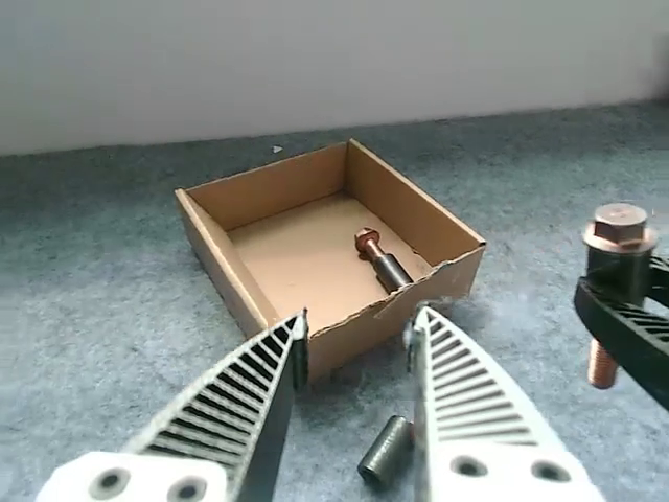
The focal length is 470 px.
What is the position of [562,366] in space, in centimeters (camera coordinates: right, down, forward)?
(14.2, 7.2, 29.6)

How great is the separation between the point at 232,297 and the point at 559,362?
0.683 feet

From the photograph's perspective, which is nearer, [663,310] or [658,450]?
[658,450]

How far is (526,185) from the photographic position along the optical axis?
43.9 centimetres

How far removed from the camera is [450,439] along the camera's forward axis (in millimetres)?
82

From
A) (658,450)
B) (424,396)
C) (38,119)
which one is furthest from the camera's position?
(38,119)

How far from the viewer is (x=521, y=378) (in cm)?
28.9

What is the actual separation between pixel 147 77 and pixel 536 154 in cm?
38.4

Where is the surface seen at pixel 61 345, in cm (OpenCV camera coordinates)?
(-17.3, 6.0, 30.0)

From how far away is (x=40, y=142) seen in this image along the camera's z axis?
45.7 cm

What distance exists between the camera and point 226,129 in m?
0.49

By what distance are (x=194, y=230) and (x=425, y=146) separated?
0.887ft

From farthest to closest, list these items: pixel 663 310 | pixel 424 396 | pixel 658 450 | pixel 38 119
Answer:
pixel 38 119 > pixel 663 310 > pixel 658 450 > pixel 424 396

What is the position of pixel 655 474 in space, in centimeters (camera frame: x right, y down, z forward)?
(17.0, 11.8, 24.8)

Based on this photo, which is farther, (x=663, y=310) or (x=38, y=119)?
(x=38, y=119)

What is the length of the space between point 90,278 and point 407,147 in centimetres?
31.4

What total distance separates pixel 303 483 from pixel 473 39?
1.427 ft

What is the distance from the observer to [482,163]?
0.47 m

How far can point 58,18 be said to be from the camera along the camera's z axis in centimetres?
38.9

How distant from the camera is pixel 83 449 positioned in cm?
25.2

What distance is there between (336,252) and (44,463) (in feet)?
0.73

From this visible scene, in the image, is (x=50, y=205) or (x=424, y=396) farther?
(x=50, y=205)

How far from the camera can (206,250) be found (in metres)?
0.30
